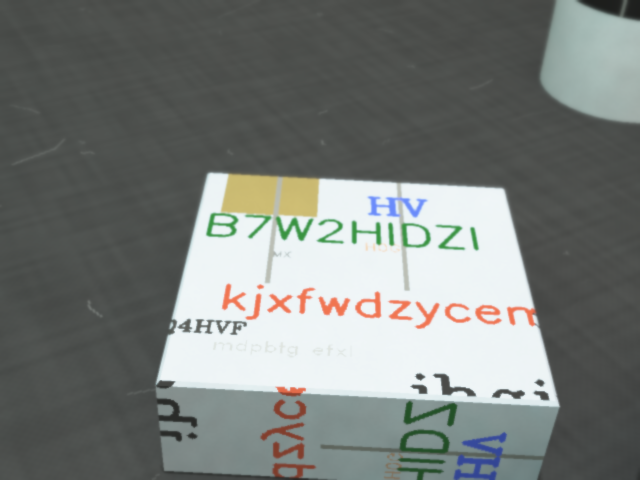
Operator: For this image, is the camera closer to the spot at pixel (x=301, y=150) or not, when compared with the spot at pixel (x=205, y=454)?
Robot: nope
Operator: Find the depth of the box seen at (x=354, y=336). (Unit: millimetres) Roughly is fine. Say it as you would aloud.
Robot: one hundred eighty-eight millimetres
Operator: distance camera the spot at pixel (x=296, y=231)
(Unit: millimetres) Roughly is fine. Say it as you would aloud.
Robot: two hundred eighteen millimetres
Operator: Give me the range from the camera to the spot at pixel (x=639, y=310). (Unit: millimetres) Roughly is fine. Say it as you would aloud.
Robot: two hundred forty-three millimetres
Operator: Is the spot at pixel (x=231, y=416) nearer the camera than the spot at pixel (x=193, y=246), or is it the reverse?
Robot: the spot at pixel (x=231, y=416)
